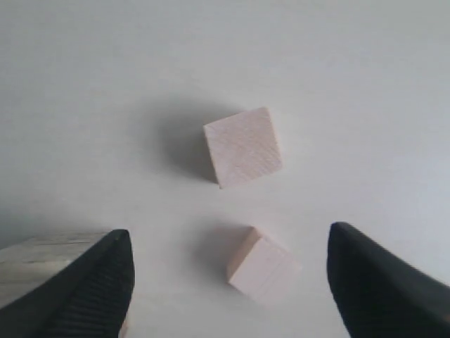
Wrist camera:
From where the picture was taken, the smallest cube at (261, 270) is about 25.4 centimetres away.
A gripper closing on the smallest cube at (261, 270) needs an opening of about 4.9 centimetres.
